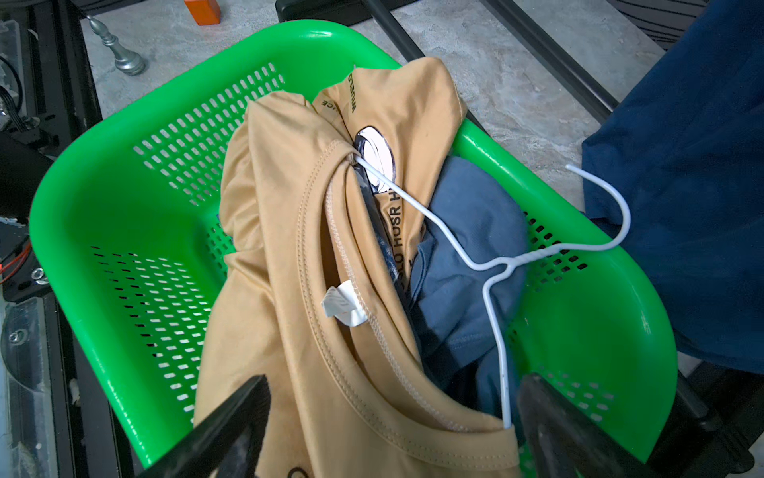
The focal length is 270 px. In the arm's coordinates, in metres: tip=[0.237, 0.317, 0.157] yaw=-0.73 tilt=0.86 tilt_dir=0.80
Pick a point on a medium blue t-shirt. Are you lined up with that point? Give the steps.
Medium blue t-shirt: pixel (466, 231)
Going straight down, the gripper lands at: (385, 377)
Error right in the image ≈ 0.052 m
Error up in the image ≈ 0.080 m
Image right, in the arm's axes = (cos(yaw), sin(yaw)) = (cos(-0.73), sin(-0.73)) = (0.745, -0.667)
Image up, in the arm's axes = (-sin(yaw), cos(yaw)) = (0.667, 0.745)
Move = error right × image right + error up × image up = 0.052 × (0.745, -0.667) + 0.080 × (0.667, 0.745) = (0.092, 0.025) m
New position = tip + move = (0.237, 0.317) + (0.092, 0.025) = (0.329, 0.342) m
Distance to move = √(0.092² + 0.025²) = 0.095 m
Lined up (within 0.02 m)? 0.095 ≥ 0.02, so no
